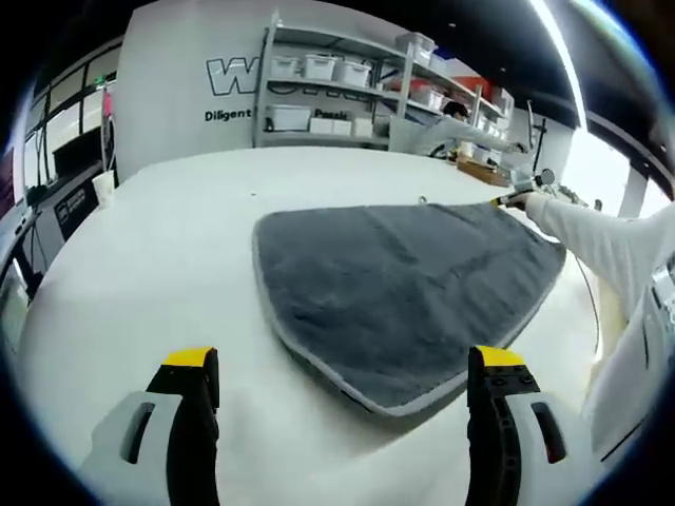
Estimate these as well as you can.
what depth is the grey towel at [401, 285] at Its depth is about 233mm.
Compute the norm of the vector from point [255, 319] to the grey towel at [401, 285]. Close to 151mm.
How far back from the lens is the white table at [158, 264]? 212mm.
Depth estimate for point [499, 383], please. I'd estimate 63mm.
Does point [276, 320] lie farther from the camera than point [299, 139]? No
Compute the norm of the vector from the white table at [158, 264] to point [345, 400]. My estimate is 262mm.
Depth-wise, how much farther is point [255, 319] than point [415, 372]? Something like 32mm.
